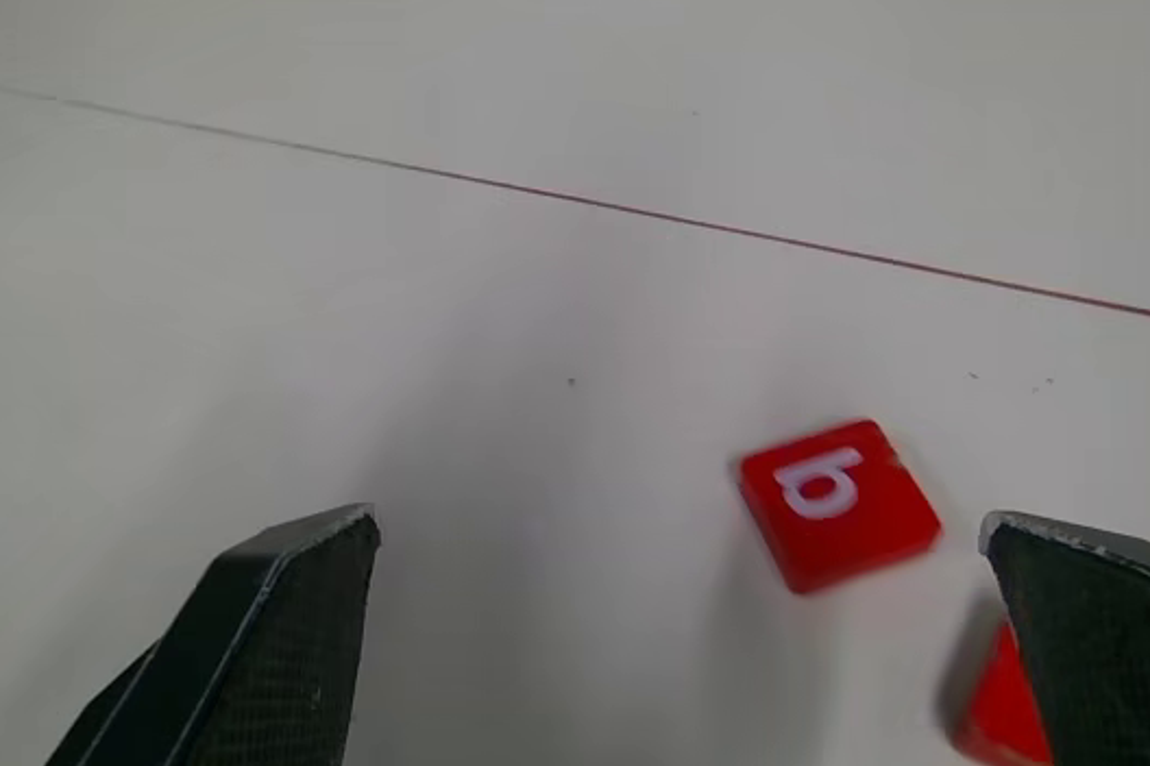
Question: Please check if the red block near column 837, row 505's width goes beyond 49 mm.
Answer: no

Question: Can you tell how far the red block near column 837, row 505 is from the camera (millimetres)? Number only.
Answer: 169

